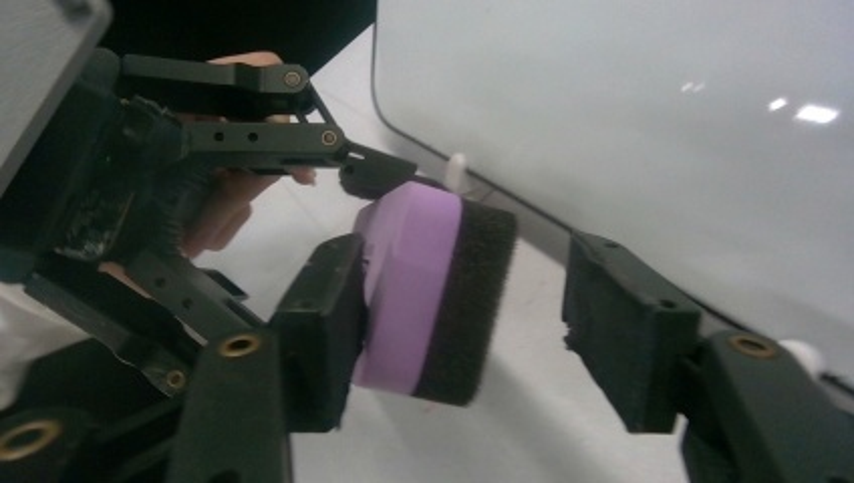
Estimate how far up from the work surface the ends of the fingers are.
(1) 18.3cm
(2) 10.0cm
(2)
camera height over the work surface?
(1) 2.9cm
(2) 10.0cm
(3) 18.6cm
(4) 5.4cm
(3)
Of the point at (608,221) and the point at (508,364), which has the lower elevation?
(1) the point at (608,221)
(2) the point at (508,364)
(2)
